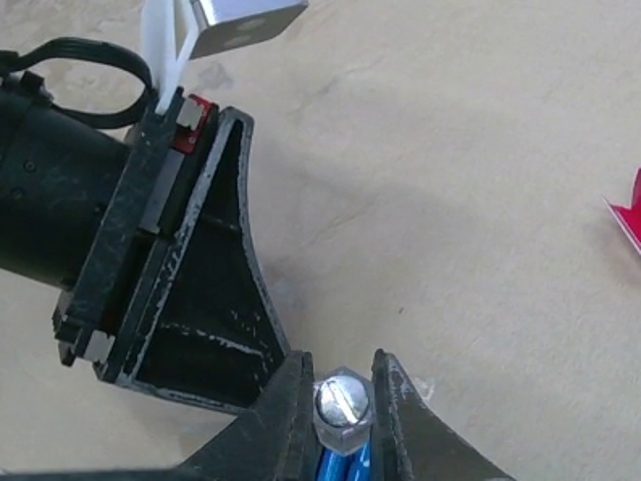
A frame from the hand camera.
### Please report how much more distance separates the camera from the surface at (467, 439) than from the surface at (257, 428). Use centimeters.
14.3 centimetres

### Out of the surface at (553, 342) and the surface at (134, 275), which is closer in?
the surface at (134, 275)

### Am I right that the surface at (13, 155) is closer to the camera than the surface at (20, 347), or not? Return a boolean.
true

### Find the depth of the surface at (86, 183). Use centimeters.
19.6 centimetres

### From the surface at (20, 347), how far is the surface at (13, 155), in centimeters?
18.8 centimetres

